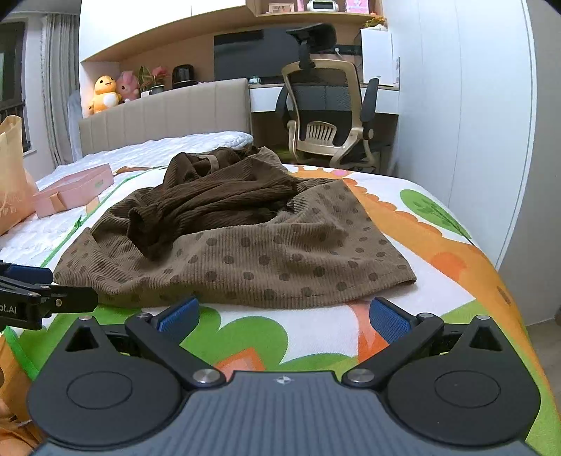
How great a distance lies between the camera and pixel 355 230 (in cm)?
32.1

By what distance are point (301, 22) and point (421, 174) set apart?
1538 mm

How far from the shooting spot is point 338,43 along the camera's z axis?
1626 mm

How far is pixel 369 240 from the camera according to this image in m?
0.299

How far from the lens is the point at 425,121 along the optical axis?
1.034m

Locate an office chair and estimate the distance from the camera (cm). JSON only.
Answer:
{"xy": [330, 112], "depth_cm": 142.6}

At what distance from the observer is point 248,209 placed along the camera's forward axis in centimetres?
33.1

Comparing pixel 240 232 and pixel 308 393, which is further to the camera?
pixel 240 232

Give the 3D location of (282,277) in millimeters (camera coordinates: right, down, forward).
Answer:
(-2, 37, 234)

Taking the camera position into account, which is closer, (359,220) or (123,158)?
(359,220)

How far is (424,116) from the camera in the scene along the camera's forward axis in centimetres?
103.4

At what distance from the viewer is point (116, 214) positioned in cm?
32.9

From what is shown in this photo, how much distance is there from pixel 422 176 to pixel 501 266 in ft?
2.354

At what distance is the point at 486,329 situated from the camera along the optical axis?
6.6cm

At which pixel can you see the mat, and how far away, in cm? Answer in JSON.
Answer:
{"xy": [316, 337], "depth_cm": 19.4}

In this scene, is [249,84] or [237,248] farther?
[249,84]

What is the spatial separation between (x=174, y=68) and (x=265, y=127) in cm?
102.5

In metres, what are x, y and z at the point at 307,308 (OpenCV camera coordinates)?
(0.020, 0.062, 0.222)

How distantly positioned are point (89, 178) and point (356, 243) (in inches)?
27.12

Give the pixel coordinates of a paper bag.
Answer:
(11,175)
